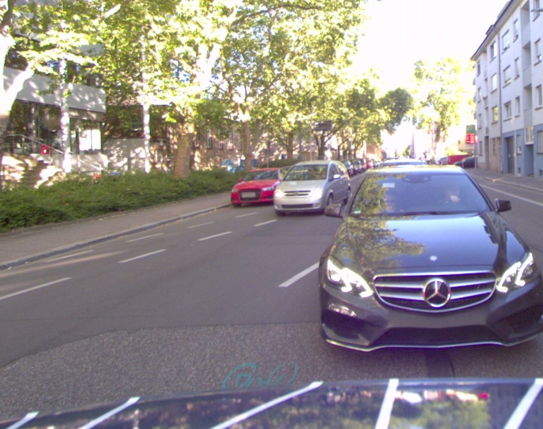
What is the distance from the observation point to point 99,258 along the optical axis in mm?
9885

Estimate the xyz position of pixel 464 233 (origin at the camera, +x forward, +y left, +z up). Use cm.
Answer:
(394, -188, -20)

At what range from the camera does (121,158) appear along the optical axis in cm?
4620

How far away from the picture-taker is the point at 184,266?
26.9 ft

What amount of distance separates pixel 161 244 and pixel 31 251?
93.0 inches

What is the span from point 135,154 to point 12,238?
35.1 m

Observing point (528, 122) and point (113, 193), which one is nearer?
point (113, 193)

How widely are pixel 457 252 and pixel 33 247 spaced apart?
32.5 ft

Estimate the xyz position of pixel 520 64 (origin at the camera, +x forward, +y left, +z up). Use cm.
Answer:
(2572, -1709, 1029)

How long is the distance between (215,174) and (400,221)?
19.7m

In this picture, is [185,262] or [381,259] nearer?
[381,259]

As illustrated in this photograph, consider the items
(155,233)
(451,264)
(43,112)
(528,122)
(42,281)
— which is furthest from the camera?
(43,112)

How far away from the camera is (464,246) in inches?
138

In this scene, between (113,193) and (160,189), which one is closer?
(113,193)

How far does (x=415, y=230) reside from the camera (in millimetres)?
4086

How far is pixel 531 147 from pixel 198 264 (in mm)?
26225

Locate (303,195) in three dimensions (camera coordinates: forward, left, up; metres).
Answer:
(12.56, -1.04, 0.55)

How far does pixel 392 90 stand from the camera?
47.7m

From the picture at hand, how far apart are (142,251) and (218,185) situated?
13106 millimetres

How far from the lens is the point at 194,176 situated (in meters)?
20.9

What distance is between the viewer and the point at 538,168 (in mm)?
23274

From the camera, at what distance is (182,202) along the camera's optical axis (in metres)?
19.1

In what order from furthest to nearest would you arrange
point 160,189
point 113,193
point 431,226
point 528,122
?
point 528,122, point 160,189, point 113,193, point 431,226
